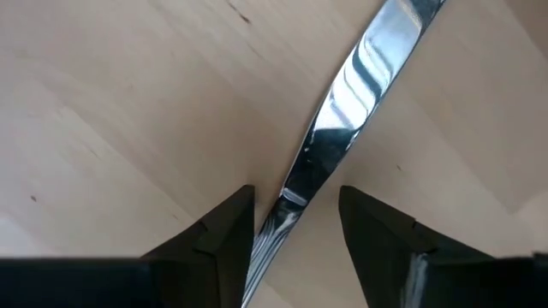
[INFO] end effector tip to the long knife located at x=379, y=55 distance: 59 mm
